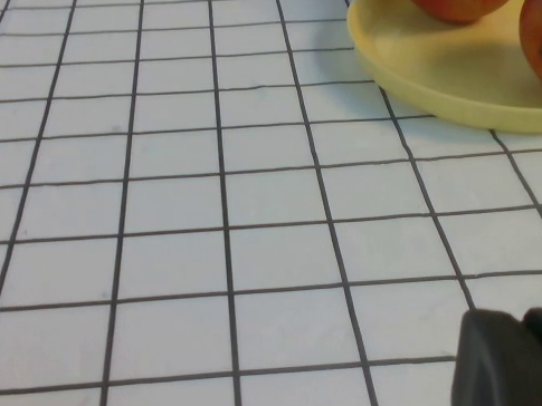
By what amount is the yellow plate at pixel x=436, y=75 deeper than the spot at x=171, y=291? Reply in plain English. From the camera, the yellow plate at pixel x=436, y=75 is more distant than the spot at x=171, y=291 by 4.9 inches.
